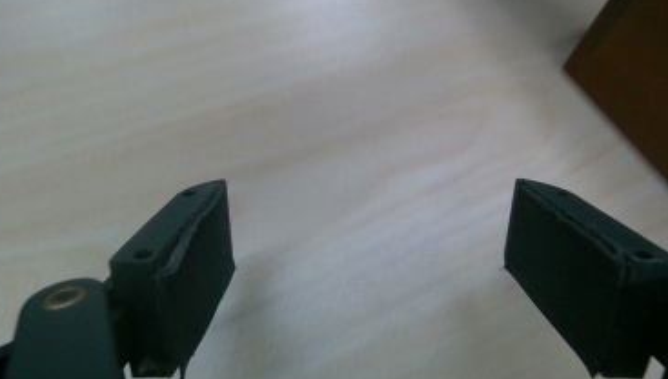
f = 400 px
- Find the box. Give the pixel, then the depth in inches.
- <663, 70>, 5 in
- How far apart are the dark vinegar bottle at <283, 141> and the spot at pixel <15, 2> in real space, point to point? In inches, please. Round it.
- The camera can't see the dark vinegar bottle from here.
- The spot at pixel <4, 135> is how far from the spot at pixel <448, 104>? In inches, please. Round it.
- Roughly 6 in
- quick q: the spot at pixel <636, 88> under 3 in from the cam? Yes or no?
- No
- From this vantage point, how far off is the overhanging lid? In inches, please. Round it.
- I can't tell, because I don't see any overhanging lid.
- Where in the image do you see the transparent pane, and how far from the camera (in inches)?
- I don't see the transparent pane anywhere in the frame.
